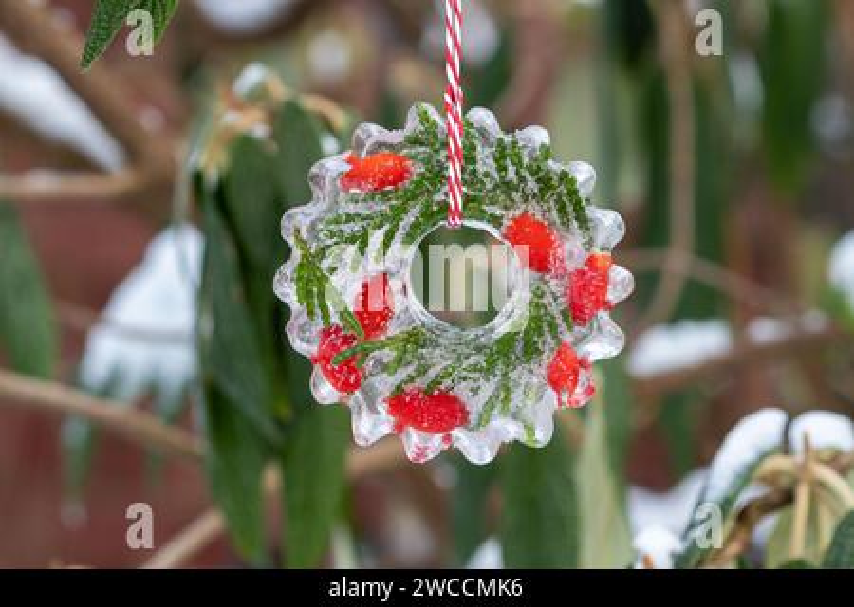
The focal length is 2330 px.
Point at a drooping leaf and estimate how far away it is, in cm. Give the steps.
Location: (230, 329)
Endpoints: (204, 203), (268, 439)
Size in the image = sqrt((268 - 204)^2 + (439 - 203)^2) = 245 px
Actual size: about 8.7 cm
Distance from the camera = focal length * actual size / size in the image = 2330 * 8.7 / 245 = 82.7 cm
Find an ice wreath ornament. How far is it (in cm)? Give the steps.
Location: (420, 344)
Endpoints: (314, 200), (591, 378)
Size in the image = sqrt((591 - 314)^2 + (378 - 200)^2) = 329 px
Actual size: about 8.5 cm
Distance from the camera = focal length * actual size / size in the image = 2330 * 8.5 / 329 = 60.2 cm
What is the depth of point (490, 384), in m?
0.606
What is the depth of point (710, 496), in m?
0.736
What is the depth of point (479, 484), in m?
1.048
